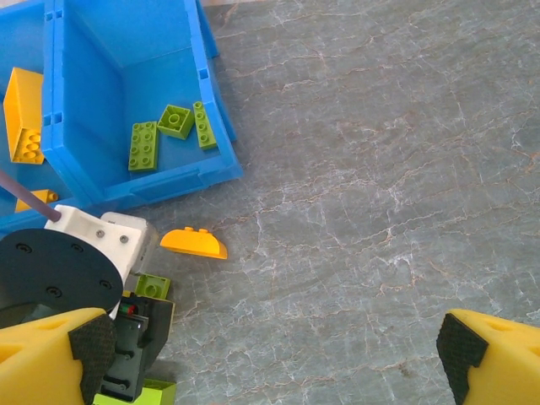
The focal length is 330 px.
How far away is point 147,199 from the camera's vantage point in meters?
0.35

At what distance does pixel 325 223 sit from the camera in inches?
13.80

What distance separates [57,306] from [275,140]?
291 millimetres

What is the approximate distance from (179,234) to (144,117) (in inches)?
7.17

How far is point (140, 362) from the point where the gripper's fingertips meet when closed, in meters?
0.19

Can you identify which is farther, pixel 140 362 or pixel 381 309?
pixel 381 309

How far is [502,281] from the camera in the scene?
12.16 inches

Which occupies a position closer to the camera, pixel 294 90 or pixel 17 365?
pixel 17 365

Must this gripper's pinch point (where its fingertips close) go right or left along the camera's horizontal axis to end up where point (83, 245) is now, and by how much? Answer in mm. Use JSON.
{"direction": "left", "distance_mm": 96}

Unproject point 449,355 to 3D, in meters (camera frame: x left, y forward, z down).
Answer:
(-0.047, 0.088, 0.042)

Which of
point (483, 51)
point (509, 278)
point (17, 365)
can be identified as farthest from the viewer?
point (483, 51)

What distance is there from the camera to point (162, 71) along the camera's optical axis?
1.464 ft

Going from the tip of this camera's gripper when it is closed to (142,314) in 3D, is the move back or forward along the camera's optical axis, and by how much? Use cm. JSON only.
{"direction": "forward", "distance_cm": 15.6}

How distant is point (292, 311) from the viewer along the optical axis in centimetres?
32.6

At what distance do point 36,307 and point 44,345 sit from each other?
0.09 m

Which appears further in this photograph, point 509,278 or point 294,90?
point 294,90

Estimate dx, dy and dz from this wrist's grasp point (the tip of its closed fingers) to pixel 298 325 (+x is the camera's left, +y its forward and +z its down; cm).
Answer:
(-2.4, 22.7, 8.7)

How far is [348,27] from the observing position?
1.422ft

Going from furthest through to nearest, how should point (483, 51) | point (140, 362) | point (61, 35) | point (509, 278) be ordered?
point (483, 51) → point (61, 35) → point (509, 278) → point (140, 362)

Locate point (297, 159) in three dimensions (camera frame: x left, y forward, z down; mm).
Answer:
(-28, 380, -47)

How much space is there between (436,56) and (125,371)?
18.13 inches

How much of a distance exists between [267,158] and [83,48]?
0.24 m

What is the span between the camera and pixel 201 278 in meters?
0.35

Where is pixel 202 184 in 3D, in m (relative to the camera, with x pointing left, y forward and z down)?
(0.075, 0.352, -0.016)

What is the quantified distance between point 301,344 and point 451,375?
0.25 m

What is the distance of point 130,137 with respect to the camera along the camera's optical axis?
0.41 meters

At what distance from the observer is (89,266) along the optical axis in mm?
162
